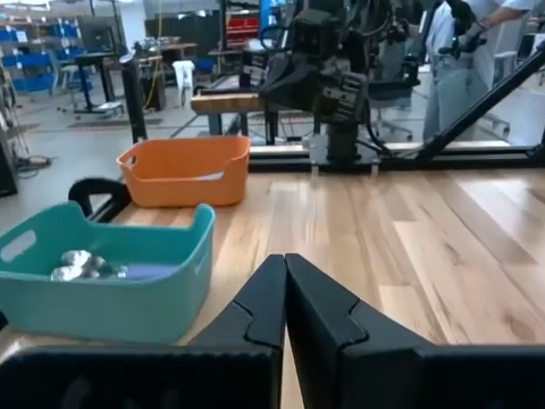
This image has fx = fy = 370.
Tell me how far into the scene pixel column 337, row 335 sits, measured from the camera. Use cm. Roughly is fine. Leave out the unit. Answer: 6
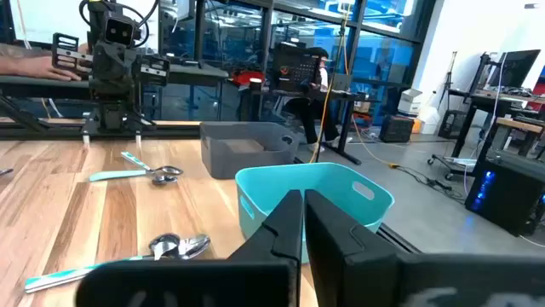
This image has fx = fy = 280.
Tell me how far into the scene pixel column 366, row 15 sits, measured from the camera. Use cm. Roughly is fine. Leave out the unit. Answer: 441
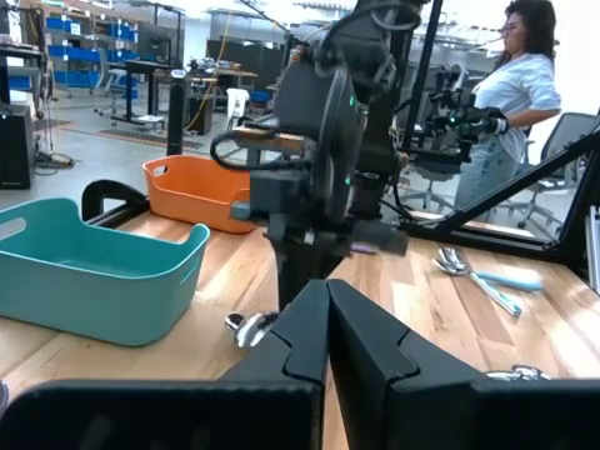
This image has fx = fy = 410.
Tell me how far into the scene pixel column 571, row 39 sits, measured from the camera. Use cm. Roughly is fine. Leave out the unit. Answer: 370
